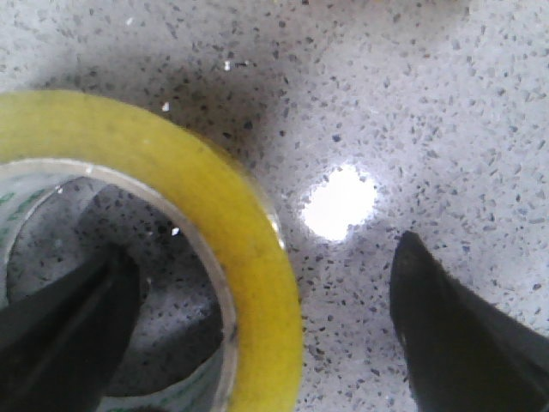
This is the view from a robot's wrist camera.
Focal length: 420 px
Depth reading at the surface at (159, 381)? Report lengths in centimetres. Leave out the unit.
14.2
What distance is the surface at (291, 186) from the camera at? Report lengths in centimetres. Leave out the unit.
14.0
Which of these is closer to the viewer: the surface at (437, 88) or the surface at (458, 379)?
surface at (458, 379)
